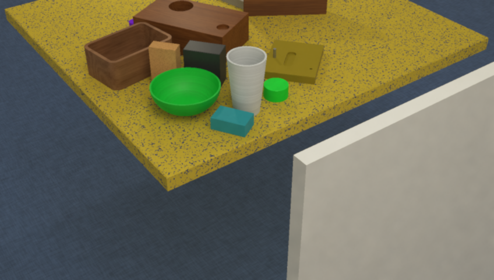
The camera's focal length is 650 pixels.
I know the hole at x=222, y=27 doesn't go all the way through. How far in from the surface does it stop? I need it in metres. 0.006 meters
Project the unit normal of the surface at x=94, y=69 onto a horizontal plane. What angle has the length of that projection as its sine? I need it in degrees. 90 deg
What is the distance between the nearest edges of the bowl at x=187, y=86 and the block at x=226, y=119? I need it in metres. 0.012 meters
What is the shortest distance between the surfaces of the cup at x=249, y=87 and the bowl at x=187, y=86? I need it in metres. 0.018 meters
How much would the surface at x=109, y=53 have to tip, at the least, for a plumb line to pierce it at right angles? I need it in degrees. 90 deg
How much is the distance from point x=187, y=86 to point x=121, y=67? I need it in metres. 0.125 meters
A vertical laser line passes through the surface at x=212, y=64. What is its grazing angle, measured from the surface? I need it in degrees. 0 deg
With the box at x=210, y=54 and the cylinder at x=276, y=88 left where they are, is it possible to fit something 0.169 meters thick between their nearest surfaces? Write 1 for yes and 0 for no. 0
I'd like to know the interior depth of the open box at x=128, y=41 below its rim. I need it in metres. 0.053 meters
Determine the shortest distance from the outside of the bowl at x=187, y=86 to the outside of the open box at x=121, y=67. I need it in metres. 0.066 meters
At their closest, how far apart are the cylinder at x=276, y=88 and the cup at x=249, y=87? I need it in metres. 0.021 meters
